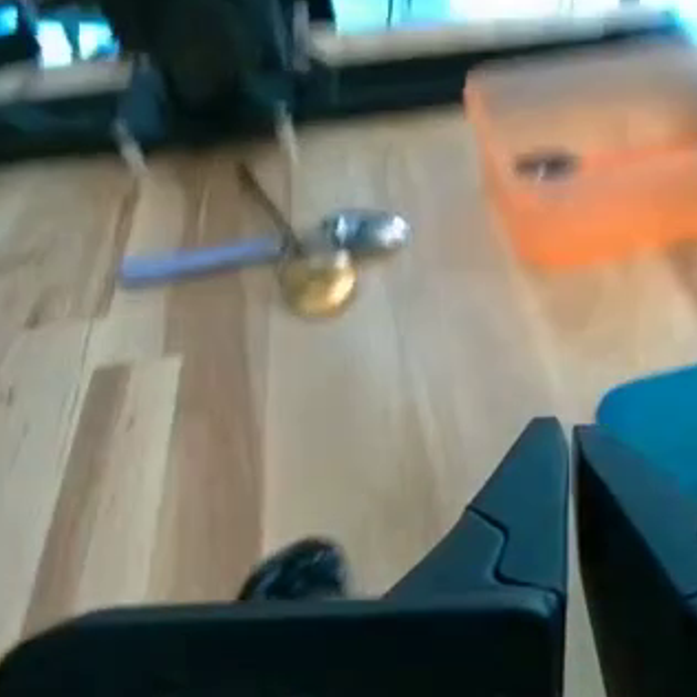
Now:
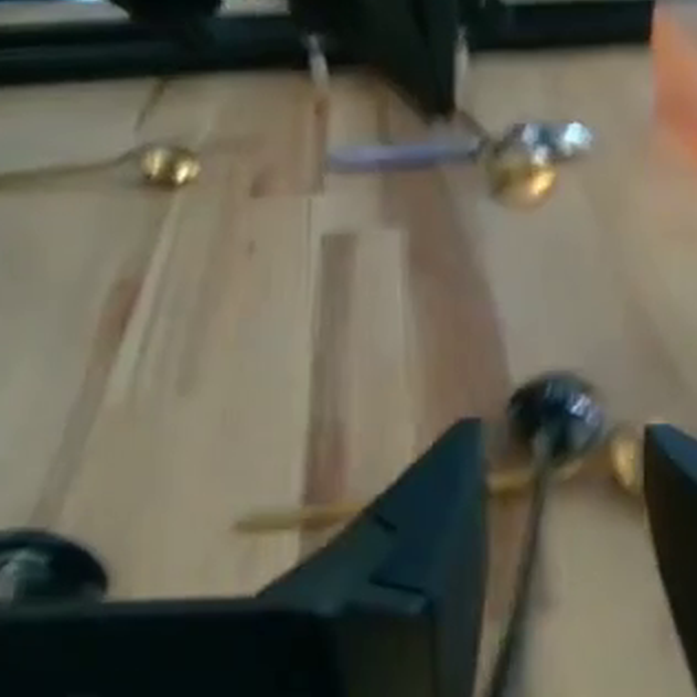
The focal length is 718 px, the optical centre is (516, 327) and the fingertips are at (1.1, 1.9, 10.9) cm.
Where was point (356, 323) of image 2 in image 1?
[106, 483]
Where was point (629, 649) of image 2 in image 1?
out of view
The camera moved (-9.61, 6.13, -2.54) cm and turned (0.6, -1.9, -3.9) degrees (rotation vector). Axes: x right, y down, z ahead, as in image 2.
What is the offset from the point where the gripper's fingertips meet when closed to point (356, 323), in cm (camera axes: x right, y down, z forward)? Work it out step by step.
In image 1: (106, 483)
Lens distortion: small
Corrected for the turn = (106, 483) rotated by (-0.6, 1.9, 3.9) degrees = (126, 461)
Shift in x = 126 - 356 = -230 px
Pixels from centre = 126 - 516 = -390 px
Depth = (focal length * move right - pixels from centre * move ahead) / shift = (718 * (-9.61) - (-390) * (-2.54)) / (-230) = (-6899.98 - 990.6) / (-230) = -7890.58 / (-230) = 34.3 cm
Right of the camera = (x - centre x) * depth / focal length = (356 - 516) * 34.3 / 718 = -7.6 cm
Down from the camera = (y - centre y) * depth / focal length = (323 - 327) * 34.3 / 718 = -0.2 cm
From the fingertips = (right, down, depth) - fingertips = (-7.6, -0.2, 34.3) - (1.1, 1.9, 10.9) = (-8.7, -2.1, 23.4) cm
Is that point where the fingertips would close? no
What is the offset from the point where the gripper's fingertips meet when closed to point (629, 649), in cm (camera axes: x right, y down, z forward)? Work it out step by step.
In image 1: out of view, so can't triangulate
Depth by eye ≈ 22.9 cm
Right of the camera = (x - centre x) * depth / focal length = (629 - 516) * 22.9 / 718 = 3.6 cm
Down from the camera = (y - centre y) * depth / focal length = (649 - 327) * 22.9 / 718 = 10.3 cm
From the fingertips = (right, down, depth) - fingertips = (3.6, 10.3, 22.9) - (1.1, 1.9, 10.9) = (2.5, 8.4, 12.0) cm
Is that point where the fingertips would close? no
